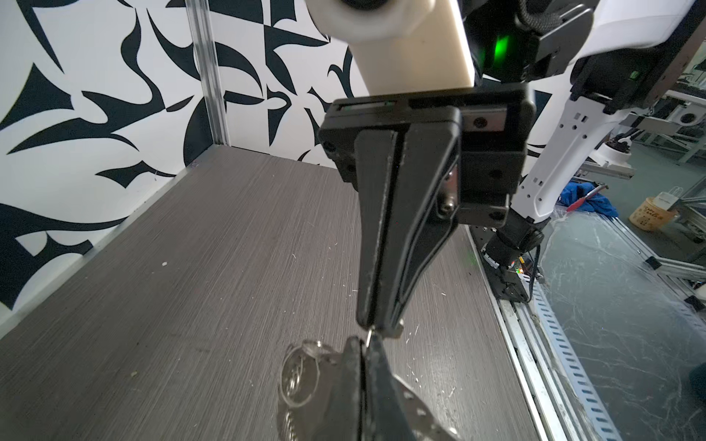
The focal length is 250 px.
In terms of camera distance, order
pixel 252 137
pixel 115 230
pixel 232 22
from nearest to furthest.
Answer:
pixel 115 230 → pixel 232 22 → pixel 252 137

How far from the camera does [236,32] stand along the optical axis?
2.001 feet

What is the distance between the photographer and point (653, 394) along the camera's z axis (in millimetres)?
407

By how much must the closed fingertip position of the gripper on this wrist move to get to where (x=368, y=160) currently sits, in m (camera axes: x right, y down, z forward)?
(0.004, -0.072, 0.014)

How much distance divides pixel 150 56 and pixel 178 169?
0.763ft

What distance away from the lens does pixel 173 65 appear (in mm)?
557

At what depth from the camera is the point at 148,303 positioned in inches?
14.41

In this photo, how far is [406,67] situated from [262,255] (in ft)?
1.432

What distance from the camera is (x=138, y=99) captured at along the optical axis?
486mm

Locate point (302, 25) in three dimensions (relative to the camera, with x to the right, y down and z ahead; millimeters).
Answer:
(-144, -418, 594)

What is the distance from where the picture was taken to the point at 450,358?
39.2cm

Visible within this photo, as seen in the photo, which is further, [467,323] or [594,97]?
[467,323]

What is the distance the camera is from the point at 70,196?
395 millimetres

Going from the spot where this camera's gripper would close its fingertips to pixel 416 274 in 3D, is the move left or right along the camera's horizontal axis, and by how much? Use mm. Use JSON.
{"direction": "right", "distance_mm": 26}

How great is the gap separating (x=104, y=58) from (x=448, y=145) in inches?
23.82

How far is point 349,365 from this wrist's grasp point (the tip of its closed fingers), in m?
0.020

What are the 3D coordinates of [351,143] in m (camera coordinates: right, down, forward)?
(-0.005, -0.032, 0.127)

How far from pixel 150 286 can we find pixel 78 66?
33.7 centimetres

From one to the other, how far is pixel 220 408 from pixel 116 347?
0.530ft

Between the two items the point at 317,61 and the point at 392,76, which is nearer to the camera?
the point at 392,76

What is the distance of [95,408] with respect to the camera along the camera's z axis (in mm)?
277

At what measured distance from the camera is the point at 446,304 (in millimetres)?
463

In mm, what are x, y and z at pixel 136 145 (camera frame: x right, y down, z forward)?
(-456, -124, 498)

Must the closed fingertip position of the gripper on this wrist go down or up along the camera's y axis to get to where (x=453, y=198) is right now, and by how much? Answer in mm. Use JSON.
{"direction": "up", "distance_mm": 57}

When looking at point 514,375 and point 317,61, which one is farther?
point 317,61

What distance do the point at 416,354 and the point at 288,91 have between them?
26.21 inches

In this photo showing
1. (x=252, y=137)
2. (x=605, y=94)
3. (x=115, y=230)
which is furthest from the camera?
(x=252, y=137)
